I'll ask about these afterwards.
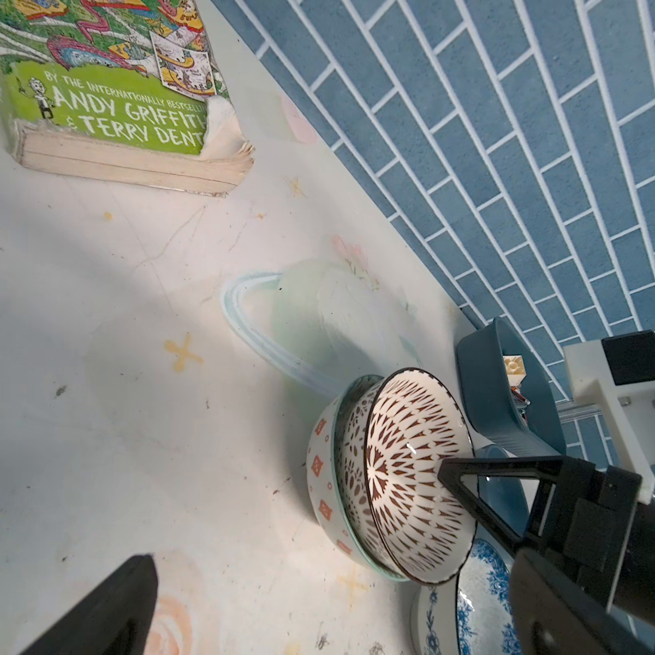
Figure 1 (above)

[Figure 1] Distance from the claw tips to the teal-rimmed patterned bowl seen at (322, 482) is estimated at 4.2 in.
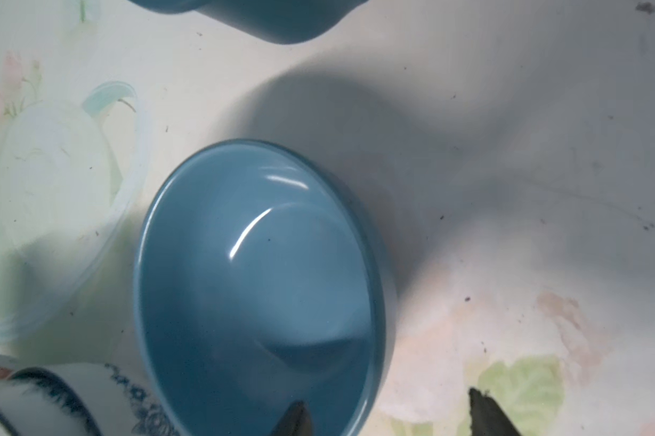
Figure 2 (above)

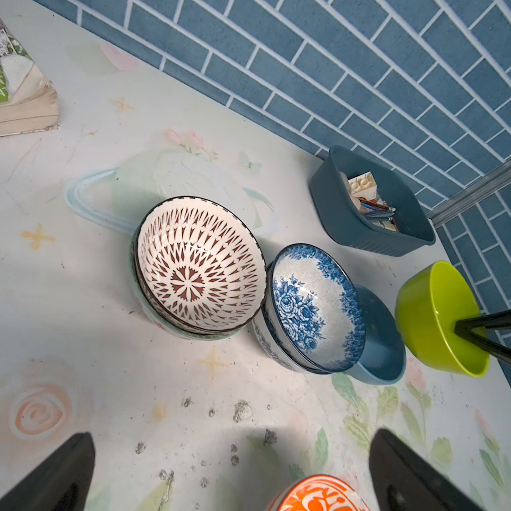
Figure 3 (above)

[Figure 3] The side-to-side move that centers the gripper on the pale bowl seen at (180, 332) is 1.4 in to the left.
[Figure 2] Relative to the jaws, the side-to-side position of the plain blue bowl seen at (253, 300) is 2.5 in to the left.
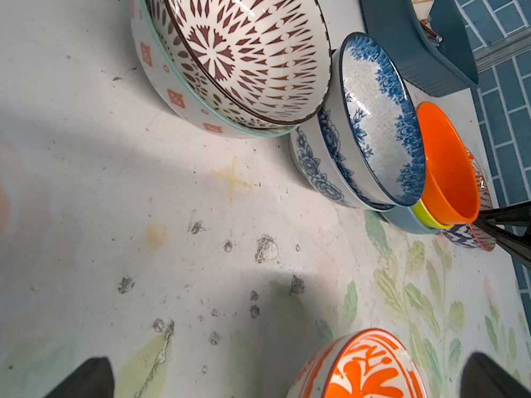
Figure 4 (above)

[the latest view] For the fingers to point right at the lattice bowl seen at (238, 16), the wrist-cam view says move up.
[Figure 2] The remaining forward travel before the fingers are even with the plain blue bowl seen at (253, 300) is 3.0 in.
